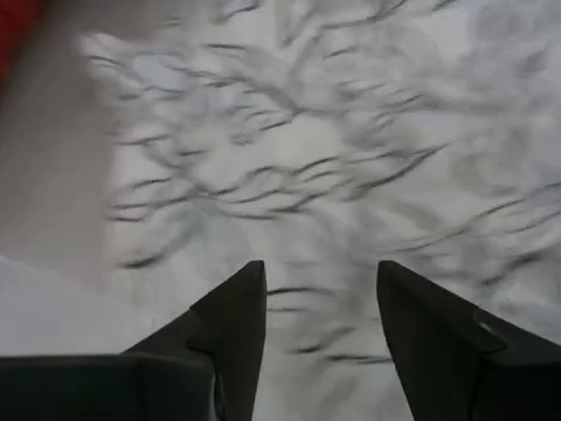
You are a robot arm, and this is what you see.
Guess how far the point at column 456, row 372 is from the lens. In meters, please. Roughly 0.065 m.
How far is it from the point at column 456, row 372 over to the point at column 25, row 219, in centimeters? Roughly 22.0 cm.
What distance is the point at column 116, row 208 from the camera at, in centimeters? Roughly 19.5 cm.
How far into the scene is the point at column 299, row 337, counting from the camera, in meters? Roughly 0.157 m.
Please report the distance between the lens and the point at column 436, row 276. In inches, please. Roughly 6.2 in.
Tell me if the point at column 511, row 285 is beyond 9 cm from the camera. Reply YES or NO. YES.
